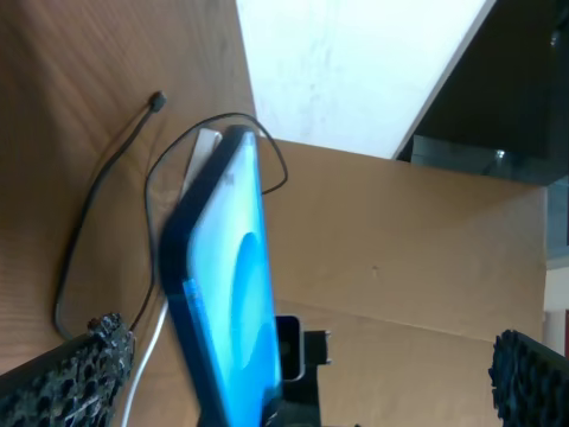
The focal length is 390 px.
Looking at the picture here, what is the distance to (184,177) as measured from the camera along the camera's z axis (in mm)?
554

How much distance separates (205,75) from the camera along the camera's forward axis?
0.554m

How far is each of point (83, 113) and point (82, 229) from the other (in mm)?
97

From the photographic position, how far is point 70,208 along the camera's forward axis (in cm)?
31.6

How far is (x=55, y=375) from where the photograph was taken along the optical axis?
0.250 ft

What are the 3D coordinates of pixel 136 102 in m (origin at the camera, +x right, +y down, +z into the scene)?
(-0.141, -0.107, 0.380)

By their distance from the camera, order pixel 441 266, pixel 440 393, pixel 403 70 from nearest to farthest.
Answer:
1. pixel 403 70
2. pixel 440 393
3. pixel 441 266

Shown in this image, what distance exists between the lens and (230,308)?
4.08 inches

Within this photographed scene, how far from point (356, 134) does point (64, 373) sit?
2.969 ft

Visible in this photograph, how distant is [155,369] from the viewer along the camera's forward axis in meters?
0.603

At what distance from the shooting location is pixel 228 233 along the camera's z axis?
102mm

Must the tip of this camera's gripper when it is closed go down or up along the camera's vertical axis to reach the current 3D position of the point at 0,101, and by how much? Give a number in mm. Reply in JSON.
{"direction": "up", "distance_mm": 98}

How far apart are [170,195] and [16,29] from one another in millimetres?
297

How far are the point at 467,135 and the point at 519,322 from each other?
2.035 feet

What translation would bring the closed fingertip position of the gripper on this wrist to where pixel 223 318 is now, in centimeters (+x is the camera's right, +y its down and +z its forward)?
(-2.1, -0.8, 0.2)

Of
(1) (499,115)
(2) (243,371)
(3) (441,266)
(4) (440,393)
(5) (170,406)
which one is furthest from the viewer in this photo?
(1) (499,115)

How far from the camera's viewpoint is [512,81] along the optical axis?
41.21 inches

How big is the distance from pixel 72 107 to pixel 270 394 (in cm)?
24.8

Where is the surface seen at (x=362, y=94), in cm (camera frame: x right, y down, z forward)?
(15.7, -24.0, 76.6)

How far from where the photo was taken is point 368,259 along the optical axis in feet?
3.080

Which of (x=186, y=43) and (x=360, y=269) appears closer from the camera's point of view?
(x=186, y=43)

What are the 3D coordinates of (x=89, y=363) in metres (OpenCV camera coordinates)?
(-0.042, 0.033, 0.087)

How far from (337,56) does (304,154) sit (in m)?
0.370

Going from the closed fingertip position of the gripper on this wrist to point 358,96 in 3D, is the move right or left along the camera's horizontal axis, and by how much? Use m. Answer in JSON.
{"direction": "right", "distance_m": 0.146}

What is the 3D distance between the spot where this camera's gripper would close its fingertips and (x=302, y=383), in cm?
17.6

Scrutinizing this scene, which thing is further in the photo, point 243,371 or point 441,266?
point 441,266

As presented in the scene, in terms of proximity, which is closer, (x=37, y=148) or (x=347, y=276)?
(x=37, y=148)
